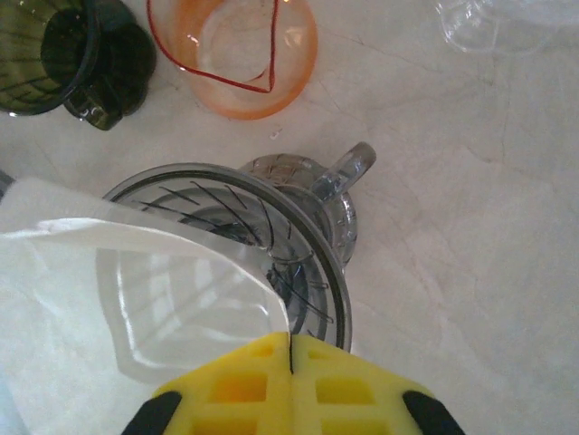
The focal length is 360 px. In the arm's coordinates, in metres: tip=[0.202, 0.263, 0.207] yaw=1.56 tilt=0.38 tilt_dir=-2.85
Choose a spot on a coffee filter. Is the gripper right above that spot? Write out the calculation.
Coffee filter: pixel (136, 299)
Where the gripper would land: (318, 238)
Offset right in the image ≈ -0.051 m
Offset up in the image ≈ 0.008 m, after correcting for the viewing angle (in raw pixels, the point is below the landing spot)
Image right, in the arm's axes = (cos(yaw), sin(yaw)) = (cos(1.56), sin(1.56)) = (0.011, 1.000)
Image up, in the arm's axes = (-sin(yaw), cos(yaw)) = (-1.000, 0.011)
Move = offset right × image right + offset up × image up = -0.051 × (0.011, 1.000) + 0.008 × (-1.000, 0.011) = (-0.009, -0.051) m
Goal = tip + move = (0.202, 0.263) + (-0.009, -0.051) = (0.193, 0.212) m
Distance to move = √((-0.009)² + (-0.051)²) = 0.052 m
Lined up (within 0.02 m)? 0.052 ≥ 0.02, so no
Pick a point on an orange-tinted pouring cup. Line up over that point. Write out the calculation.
Orange-tinted pouring cup: pixel (231, 54)
Where the gripper would land: (318, 238)
Offset right in the image ≈ -0.068 m
Offset up in the image ≈ 0.144 m
Image right, in the arm's axes = (cos(yaw), sin(yaw)) = (cos(1.56), sin(1.56)) = (0.011, 1.000)
Image up, in the arm's axes = (-sin(yaw), cos(yaw)) = (-1.000, 0.011)
Move = offset right × image right + offset up × image up = -0.068 × (0.011, 1.000) + 0.144 × (-1.000, 0.011) = (-0.145, -0.066) m
Goal = tip + move = (0.202, 0.263) + (-0.145, -0.066) = (0.057, 0.197) m
Distance to move = √((-0.145)² + (-0.066)²) = 0.159 m
Lined up already (within 0.02 m)? 0.159 ≥ 0.02, so no
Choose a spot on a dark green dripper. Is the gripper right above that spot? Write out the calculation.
Dark green dripper: pixel (54, 45)
Where the gripper would land: (318, 238)
Offset right in the image ≈ -0.201 m
Offset up in the image ≈ 0.153 m
Image right, in the arm's axes = (cos(yaw), sin(yaw)) = (cos(1.56), sin(1.56)) = (0.011, 1.000)
Image up, in the arm's axes = (-sin(yaw), cos(yaw)) = (-1.000, 0.011)
Move = offset right × image right + offset up × image up = -0.201 × (0.011, 1.000) + 0.153 × (-1.000, 0.011) = (-0.155, -0.199) m
Goal = tip + move = (0.202, 0.263) + (-0.155, -0.199) = (0.047, 0.064) m
Distance to move = √((-0.155)² + (-0.199)²) = 0.252 m
Lined up (within 0.02 m)? 0.252 ≥ 0.02, so no
